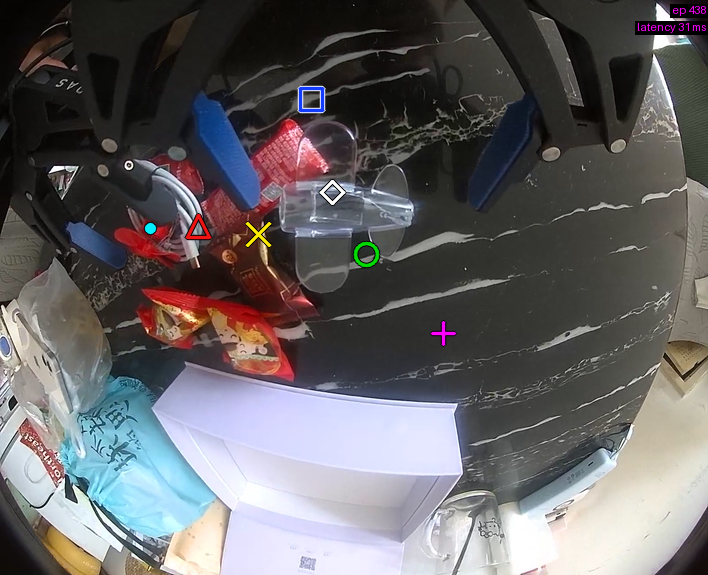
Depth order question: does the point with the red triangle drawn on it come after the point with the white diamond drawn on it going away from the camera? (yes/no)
yes
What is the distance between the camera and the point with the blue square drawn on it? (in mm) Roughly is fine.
110 millimetres
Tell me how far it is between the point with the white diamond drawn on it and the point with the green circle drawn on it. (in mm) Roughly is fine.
41 millimetres
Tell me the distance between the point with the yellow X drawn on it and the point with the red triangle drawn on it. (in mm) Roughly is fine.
48 millimetres
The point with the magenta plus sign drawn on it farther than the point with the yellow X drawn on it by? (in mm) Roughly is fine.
29 millimetres
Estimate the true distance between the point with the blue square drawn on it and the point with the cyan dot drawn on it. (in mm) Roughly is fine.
122 millimetres
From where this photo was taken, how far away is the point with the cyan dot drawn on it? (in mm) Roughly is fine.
127 millimetres
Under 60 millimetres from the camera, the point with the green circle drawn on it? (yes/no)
no
